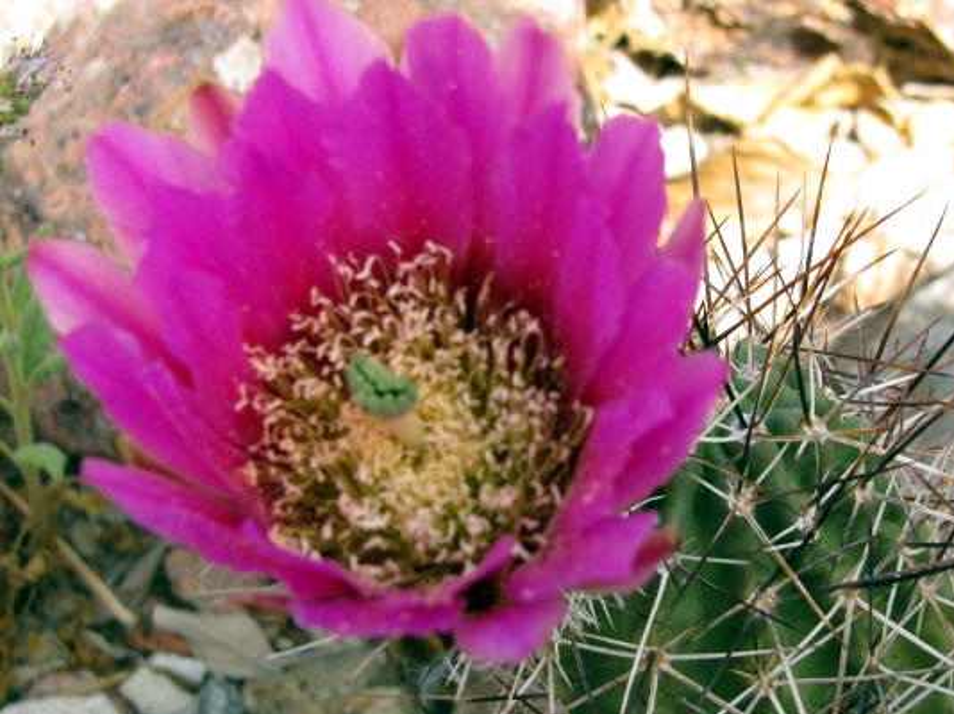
What's the camera depth reading for the flower center? In inches, please. No need to be exact.
8

What's the camera depth reading for the white rock at (156, 695)? In inches, please. No need to be exact.
11

What's the camera depth reading for the magenta petal at (211, 527)? In inches, please. No need to be exact.
7

What's the camera depth reading for pixel (756, 559)? In inches, please. No need to be exact.
8

What's the camera depth reading for pixel (722, 670)? In inches, please. No need to be exact.
8

What's the camera depth reading for pixel (608, 300)? In inches, please. No need to be exact.
7

